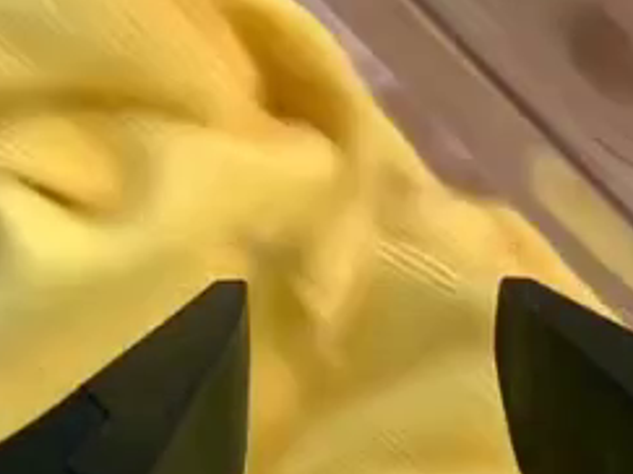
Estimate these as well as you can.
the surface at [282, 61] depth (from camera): 179 millimeters.
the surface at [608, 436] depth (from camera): 78 millimeters.
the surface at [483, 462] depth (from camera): 173 millimeters.
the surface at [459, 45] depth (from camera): 244 millimeters.
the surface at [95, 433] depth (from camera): 67 millimeters.
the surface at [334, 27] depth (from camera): 246 millimeters.
